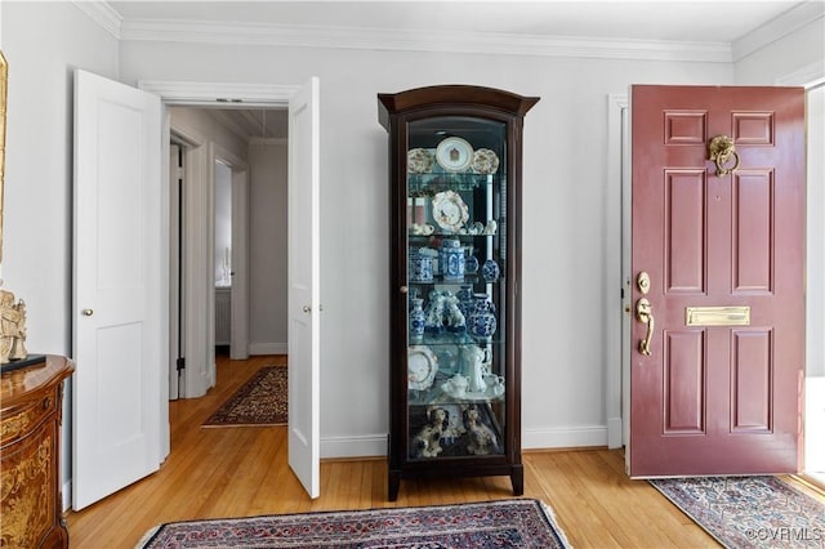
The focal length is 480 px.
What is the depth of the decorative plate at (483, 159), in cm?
241.9
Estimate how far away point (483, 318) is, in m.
2.447
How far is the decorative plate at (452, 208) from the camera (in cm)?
243.6
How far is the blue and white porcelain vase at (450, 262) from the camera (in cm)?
245.5
